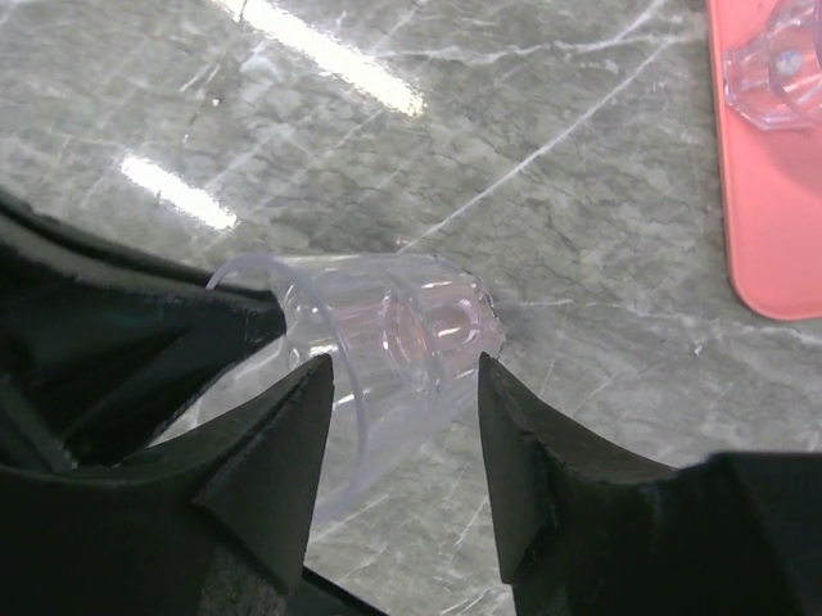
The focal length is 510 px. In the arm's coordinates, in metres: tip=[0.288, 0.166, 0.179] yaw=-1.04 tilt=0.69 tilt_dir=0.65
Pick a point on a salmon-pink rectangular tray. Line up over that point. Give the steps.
Salmon-pink rectangular tray: at (772, 170)
Spot straight below the gripper: (442, 283)
Error right in the image ≈ 0.183 m
Error up in the image ≈ 0.067 m
Image right, in the arm's axes = (cos(yaw), sin(yaw)) = (cos(-1.04), sin(-1.04)) = (0.506, -0.862)
Image up, in the arm's axes = (-sin(yaw), cos(yaw)) = (0.862, 0.506)
Move = error right × image right + error up × image up = 0.183 × (0.506, -0.862) + 0.067 × (0.862, 0.506) = (0.150, -0.124) m
New position = tip + move = (0.288, 0.166) + (0.150, -0.124) = (0.438, 0.042) m
Length of the move = √(0.150² + (-0.124)²) = 0.195 m
Already lined up (within 0.02 m)? 0.195 ≥ 0.02, so no
